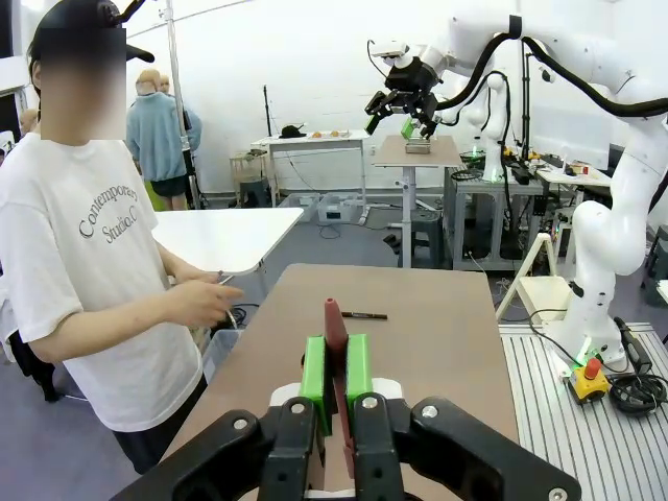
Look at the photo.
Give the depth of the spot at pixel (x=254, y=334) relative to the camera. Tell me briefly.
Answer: Close to 0.87 metres.
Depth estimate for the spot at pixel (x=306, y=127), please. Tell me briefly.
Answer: Depth: 4.28 metres.
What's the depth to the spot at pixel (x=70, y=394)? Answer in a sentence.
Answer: Its depth is about 1.80 metres.
